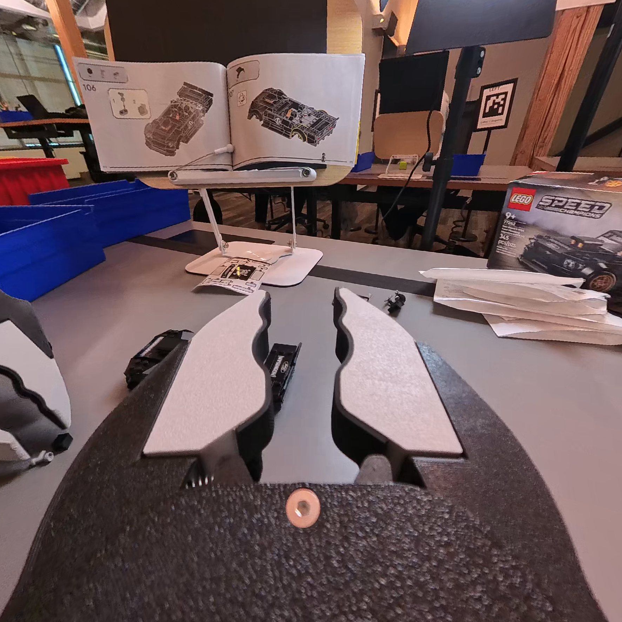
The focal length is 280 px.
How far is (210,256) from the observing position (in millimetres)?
547

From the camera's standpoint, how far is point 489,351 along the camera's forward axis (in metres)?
0.31

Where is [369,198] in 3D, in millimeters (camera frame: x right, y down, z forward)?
(341, -667, 1662)

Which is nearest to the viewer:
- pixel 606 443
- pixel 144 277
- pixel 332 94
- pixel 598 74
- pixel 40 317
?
pixel 606 443

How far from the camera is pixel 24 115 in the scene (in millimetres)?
2648

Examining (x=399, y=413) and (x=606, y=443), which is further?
(x=606, y=443)

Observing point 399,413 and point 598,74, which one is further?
point 598,74

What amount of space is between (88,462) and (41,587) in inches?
0.79

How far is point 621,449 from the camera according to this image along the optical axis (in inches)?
8.56

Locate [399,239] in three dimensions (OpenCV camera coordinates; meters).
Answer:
(0.732, -0.595, 2.354)

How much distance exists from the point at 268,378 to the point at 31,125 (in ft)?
12.62

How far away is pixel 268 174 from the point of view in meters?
0.40

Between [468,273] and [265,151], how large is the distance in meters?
0.30

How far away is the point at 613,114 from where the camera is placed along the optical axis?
13.698 feet

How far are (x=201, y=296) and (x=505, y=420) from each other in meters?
0.39

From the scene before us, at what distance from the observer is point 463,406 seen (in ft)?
0.24

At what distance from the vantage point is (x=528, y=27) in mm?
368

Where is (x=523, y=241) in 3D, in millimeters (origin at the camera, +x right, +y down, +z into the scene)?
(315, -104, 427)

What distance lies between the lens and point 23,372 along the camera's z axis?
0.672ft

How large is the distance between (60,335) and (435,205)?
0.63 m

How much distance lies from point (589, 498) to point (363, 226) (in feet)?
10.47

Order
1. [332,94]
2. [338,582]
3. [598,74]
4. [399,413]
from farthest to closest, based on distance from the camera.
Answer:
1. [598,74]
2. [332,94]
3. [399,413]
4. [338,582]
